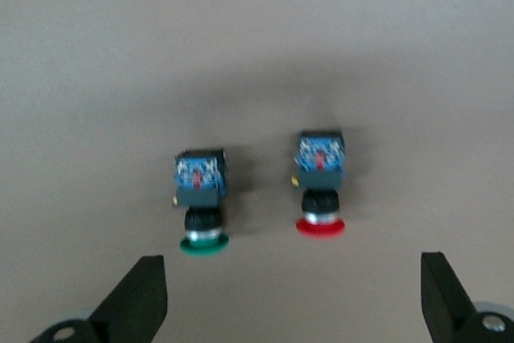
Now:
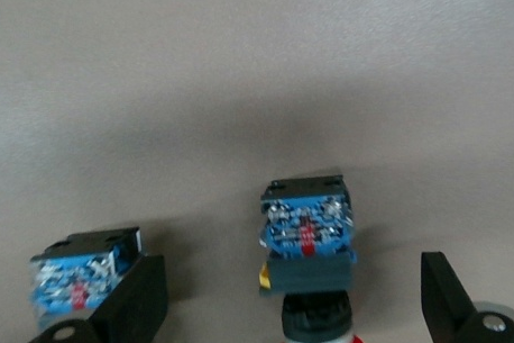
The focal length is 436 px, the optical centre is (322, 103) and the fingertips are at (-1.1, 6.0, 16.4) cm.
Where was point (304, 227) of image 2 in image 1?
[318, 155]
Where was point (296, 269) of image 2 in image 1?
[313, 176]
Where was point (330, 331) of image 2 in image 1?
[326, 209]
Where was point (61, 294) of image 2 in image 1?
[188, 178]
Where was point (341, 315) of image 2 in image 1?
[333, 202]
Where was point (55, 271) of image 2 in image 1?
[185, 165]
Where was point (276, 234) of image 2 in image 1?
[303, 156]
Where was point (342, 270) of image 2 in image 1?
[337, 179]
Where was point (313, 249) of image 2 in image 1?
[322, 167]
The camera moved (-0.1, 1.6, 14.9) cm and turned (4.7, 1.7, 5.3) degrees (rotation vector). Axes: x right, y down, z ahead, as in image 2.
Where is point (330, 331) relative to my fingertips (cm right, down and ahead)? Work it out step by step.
Same point in image 1: (326, 209)
Lens distortion: small
Without the rotation = (326, 209) rotated by (-4.7, -1.7, -5.3) degrees = (325, 247)
Parallax in y = 247 - 331 = -84 px
Pixels from centre = 247 - 103 = 144 px
Depth = (focal length · move down - pixels from centre · move ahead) / parallax = (436 · 1.6 - 144 · 14.9) / (-84) = (697.6 - 2145.6) / (-84) = -1448 / (-84) = 17.2 cm
Right of the camera = (x - centre x) · depth / focal length = (330 - 322) · 17.2 / 436 = 0.3 cm
Down from the camera = (y - centre y) · depth / focal length = (331 - 103) · 17.2 / 436 = 9.0 cm
Offset = (right, down, depth) - fingertips = (0.3, 9.0, 17.2) - (-1.1, 6.0, 16.4) = (1.4, 3.0, 0.8) cm
Between the fingers? no
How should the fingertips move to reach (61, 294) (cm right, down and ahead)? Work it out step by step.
Same point in image 1: (188, 178)
Lens distortion: small
Without the rotation = (188, 178) rotated by (-4.7, -1.7, -5.3) degrees = (180, 229)
Parallax in x = 180 - 61 = 119 px
Pixels from centre = 180 - 322 = -142 px
Depth = (focal length · move right - pixels from centre · move ahead) / parallax = (436 · (-0.1) - (-142) · 14.9) / 119 = (-43.6 - (-2115.8)) / 119 = 2072.2 / 119 = 17.4 cm
Right of the camera ≈ -10.5 cm
Down from the camera ≈ 7.8 cm
Offset = (right, down, depth) - fingertips = (-10.5, 7.8, 17.4) - (-1.1, 6.0, 16.4) = (-9.4, 1.8, 1.0) cm
Between the fingers? no
